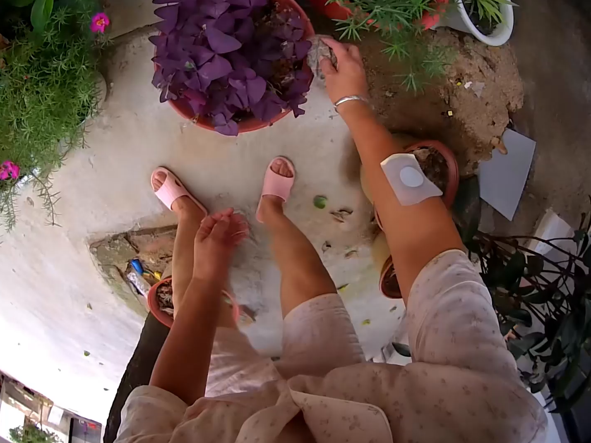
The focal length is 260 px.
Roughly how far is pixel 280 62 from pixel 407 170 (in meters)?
0.389

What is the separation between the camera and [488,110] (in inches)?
24.24

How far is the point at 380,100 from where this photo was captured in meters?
0.771

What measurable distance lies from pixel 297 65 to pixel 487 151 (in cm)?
75.8

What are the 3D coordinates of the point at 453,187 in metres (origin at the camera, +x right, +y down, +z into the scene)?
(0.543, -0.111, 0.748)

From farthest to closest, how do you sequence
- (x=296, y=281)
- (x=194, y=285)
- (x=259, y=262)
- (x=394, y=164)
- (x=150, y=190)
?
(x=259, y=262)
(x=150, y=190)
(x=296, y=281)
(x=194, y=285)
(x=394, y=164)

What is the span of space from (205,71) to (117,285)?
1143 millimetres

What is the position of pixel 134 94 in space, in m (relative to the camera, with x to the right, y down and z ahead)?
(-0.499, -0.395, 0.607)

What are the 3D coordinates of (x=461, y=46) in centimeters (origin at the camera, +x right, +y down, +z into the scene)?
(51.7, -51.9, 51.1)

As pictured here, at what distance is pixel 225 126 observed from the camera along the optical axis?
1.462 ft

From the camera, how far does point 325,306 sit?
1.590ft

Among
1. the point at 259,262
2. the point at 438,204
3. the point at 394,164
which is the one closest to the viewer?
the point at 438,204

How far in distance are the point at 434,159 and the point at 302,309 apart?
2.027 ft

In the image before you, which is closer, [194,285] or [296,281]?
[194,285]

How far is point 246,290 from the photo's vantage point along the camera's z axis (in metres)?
1.123

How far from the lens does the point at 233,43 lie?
10.71 inches

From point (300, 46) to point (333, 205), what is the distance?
2.313 feet

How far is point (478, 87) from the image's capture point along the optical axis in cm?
58.2

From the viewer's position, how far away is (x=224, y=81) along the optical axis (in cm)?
34.4

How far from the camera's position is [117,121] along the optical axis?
639 mm

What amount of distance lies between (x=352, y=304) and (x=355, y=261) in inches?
14.27

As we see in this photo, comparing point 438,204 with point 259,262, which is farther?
point 259,262

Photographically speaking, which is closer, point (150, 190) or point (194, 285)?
point (194, 285)
